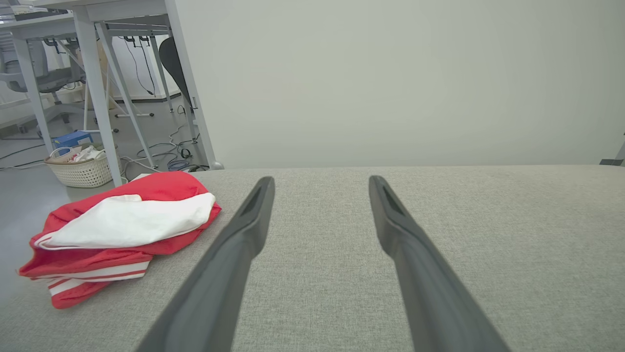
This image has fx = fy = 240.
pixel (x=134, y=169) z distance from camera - 1.34m
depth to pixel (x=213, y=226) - 0.33m
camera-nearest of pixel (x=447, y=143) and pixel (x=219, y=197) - pixel (x=219, y=197)
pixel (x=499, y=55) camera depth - 0.53m
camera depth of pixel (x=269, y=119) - 0.69m
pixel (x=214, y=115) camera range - 0.71m
